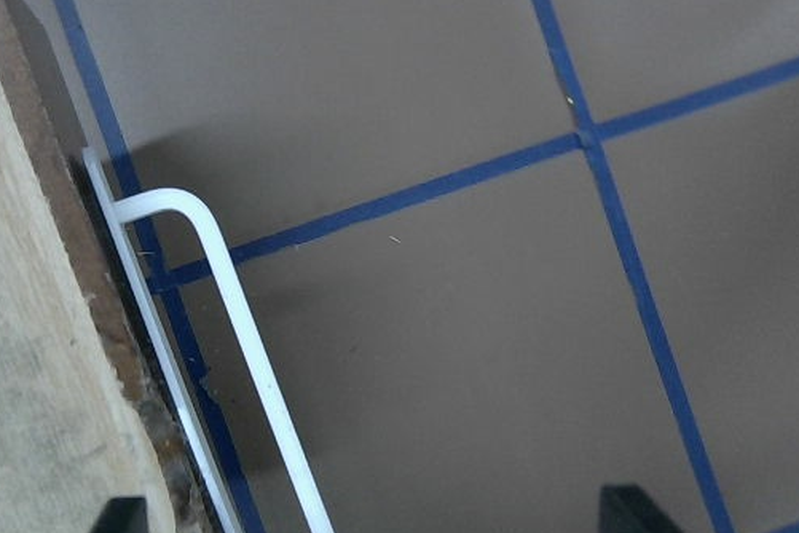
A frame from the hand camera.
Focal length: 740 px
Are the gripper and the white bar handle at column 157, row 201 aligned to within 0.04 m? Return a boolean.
False
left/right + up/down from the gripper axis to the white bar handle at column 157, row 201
6.6 cm left and 6.1 cm up.
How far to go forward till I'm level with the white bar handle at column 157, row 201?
9.8 cm.
